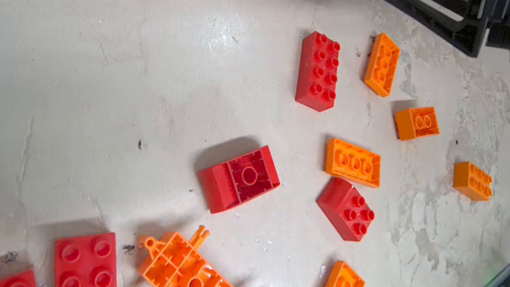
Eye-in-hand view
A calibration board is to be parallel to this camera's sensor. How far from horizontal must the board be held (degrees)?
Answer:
31
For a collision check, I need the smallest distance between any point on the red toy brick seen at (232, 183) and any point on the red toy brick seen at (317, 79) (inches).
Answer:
3
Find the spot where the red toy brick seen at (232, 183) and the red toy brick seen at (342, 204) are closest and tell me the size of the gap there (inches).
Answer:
2
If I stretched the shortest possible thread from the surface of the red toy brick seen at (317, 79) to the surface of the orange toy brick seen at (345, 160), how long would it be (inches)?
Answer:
1
